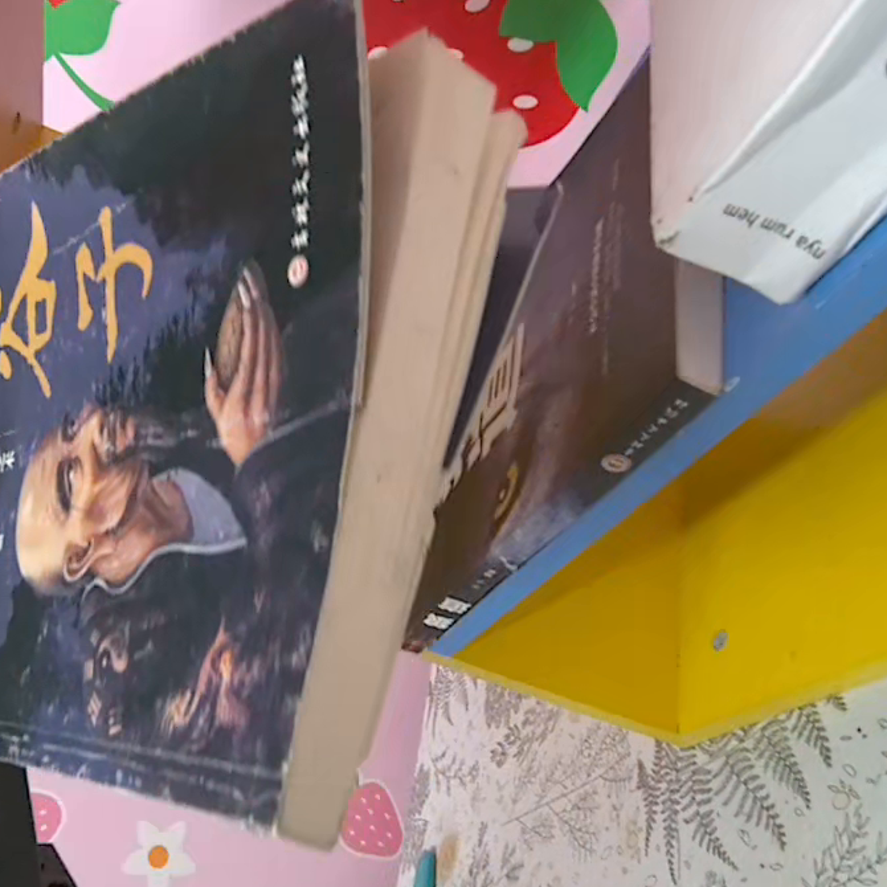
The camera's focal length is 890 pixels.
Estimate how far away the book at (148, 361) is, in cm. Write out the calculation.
Physical size ~ 14.0 cm
Edge pixels: (55, 770), (222, 43)
Size in pixels = sqrt((222 - 55)**2 + (770 - 43)**2) = 746 px
Distance = focal length * physical size / size in pixels = 890 * 14.0 / 746 = 16.7 cm
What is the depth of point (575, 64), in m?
0.559
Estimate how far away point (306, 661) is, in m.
0.139
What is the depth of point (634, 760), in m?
0.473
